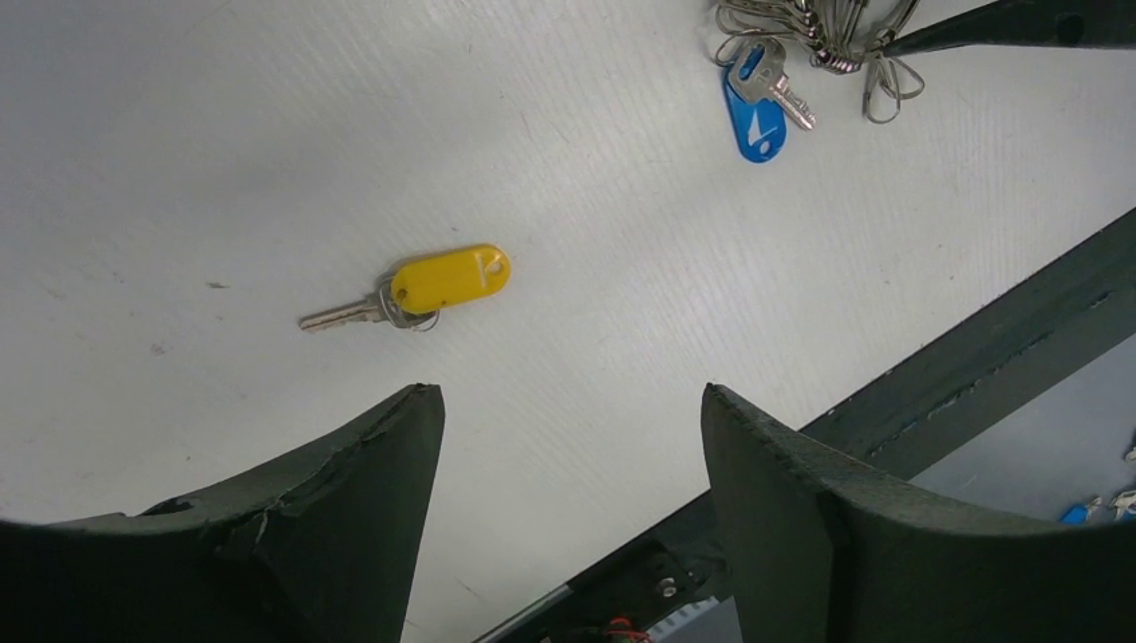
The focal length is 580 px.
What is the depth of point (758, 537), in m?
0.102
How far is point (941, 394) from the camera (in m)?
0.400
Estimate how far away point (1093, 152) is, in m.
0.321
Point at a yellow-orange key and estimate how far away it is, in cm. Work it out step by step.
Position in the image: (444, 280)
Edge pixels: (391, 294), (510, 264)
Apparent span = √((510 - 391)² + (294 - 264)²) = 123 px
True span ≈ 4.9 cm
Depth = focal length × true span / apparent span = 580 × 4.9 / 123 = 23.1 cm
